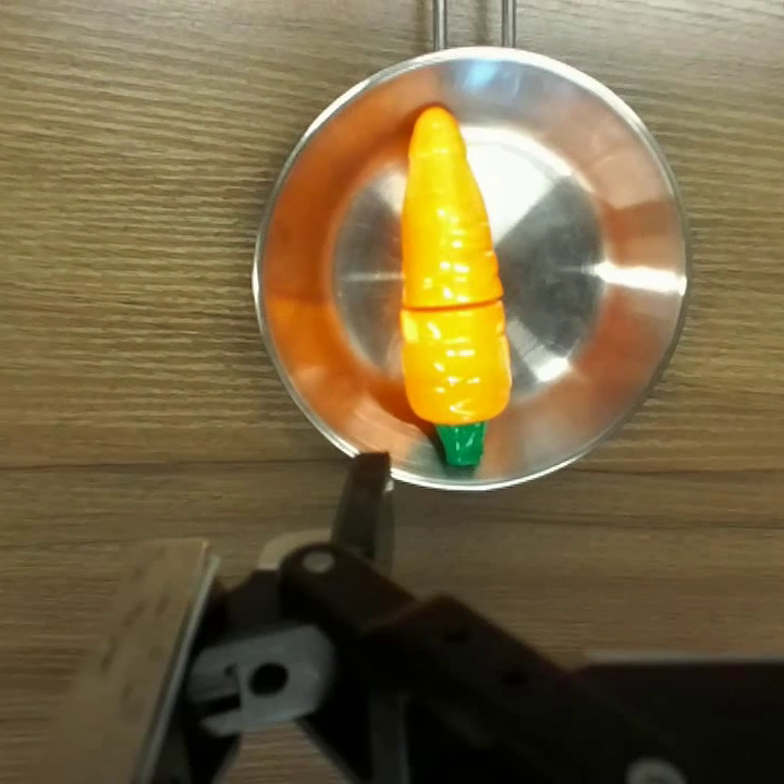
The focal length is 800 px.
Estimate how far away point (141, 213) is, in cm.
25.7
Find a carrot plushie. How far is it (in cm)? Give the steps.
Location: (454, 357)
Endpoints: (429, 108), (466, 465)
Apparent size = sqrt((466 - 429)**2 + (465 - 108)**2) = 359 px
Physical size ~ 11.5 cm
Depth = focal length * physical size / apparent size = 800 * 11.5 / 359 = 25.6 cm
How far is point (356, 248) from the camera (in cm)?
26.6
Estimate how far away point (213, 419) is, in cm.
28.0
